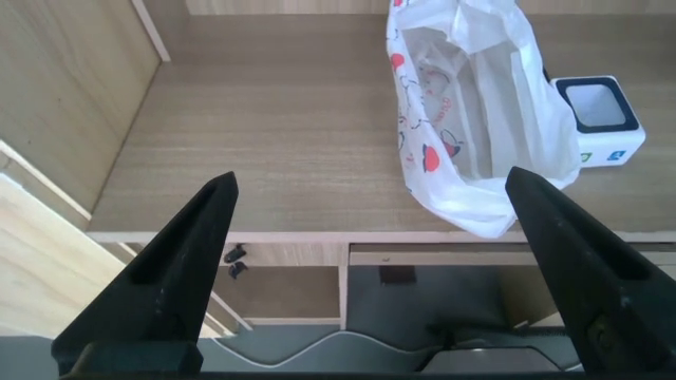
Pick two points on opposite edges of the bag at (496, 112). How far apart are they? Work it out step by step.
Actual size ≈ 19.0 cm
Edges: (398, 124), (566, 104)
Apparent size = sqrt((566 - 398)^2 + (124 - 104)^2) = 169 px
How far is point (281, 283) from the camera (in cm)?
98.3
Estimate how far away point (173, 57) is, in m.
0.59
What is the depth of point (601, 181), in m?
0.47
